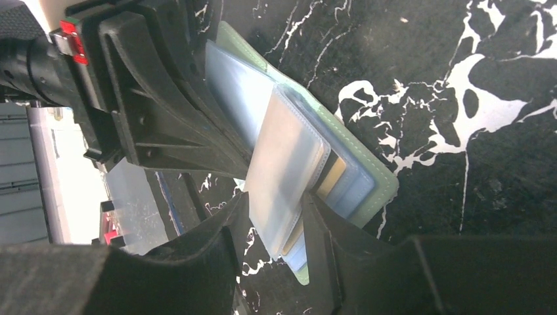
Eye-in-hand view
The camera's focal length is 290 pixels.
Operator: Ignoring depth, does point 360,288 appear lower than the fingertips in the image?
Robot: yep
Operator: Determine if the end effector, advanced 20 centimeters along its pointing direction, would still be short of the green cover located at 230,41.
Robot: nope
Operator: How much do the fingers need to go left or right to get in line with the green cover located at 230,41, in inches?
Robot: 1.2 to the left
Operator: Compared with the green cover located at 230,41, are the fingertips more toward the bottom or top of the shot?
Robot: bottom
